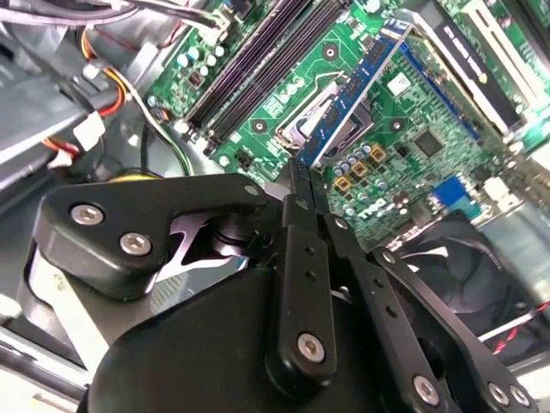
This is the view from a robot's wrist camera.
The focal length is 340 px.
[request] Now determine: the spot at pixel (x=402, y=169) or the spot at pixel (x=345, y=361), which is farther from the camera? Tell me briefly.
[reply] Probably the spot at pixel (x=402, y=169).
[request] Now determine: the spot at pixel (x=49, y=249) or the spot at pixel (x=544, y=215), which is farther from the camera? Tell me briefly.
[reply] Probably the spot at pixel (x=544, y=215).
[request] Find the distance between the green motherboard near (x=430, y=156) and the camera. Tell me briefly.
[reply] Depth: 27 cm.
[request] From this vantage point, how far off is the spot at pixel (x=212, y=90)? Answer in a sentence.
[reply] Its depth is about 25 cm.
